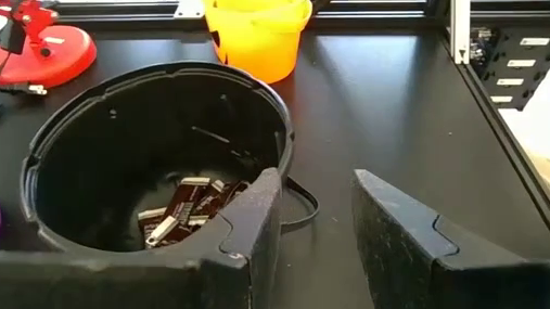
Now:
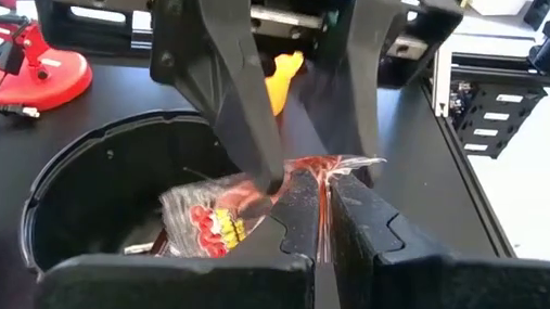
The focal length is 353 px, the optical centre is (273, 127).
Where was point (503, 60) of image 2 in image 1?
[527, 1]
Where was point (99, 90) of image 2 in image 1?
[104, 64]
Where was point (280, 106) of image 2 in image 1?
[290, 66]
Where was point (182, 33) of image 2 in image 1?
moved
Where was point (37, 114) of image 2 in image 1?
[44, 91]
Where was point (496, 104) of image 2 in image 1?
[520, 50]
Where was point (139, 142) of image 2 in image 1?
[143, 100]
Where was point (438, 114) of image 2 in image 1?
[459, 61]
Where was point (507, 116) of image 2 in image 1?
[532, 62]
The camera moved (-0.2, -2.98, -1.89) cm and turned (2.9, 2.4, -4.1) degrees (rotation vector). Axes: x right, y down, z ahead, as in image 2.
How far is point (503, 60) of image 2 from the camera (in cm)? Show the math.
Match in image 1: (527, 1)
Lens distortion: small
Corrected for the turn = (527, 1) rotated by (-2.9, -2.4, 4.1) degrees = (509, 41)
Parallax in y = 41 − 60 = -19 px
Pixels from centre = 41 − 127 = -86 px
Depth = (focal length × move down − pixels from centre × move ahead) ÷ parallax = (353 × (-2.98) − (-86) × (-1.89)) ÷ (-19) = (-1051.94 − 162.54) ÷ (-19) = -1214.48 ÷ (-19) = 63.9 cm
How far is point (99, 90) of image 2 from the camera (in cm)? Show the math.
Match in image 1: (104, 64)
Lens distortion: small
Corrected for the turn = (104, 64) rotated by (-2.9, -2.4, 4.1) degrees = (91, 69)
Parallax in y = 69 − 90 = -21 px
Pixels from centre = 69 − 127 = -58 px
Depth = (focal length × move down − pixels from centre × move ahead) ÷ parallax = (353 × (-2.98) − (-58) × (-1.89)) ÷ (-21) = (-1051.94 − 109.62) ÷ (-21) = -1161.56 ÷ (-21) = 55.3 cm
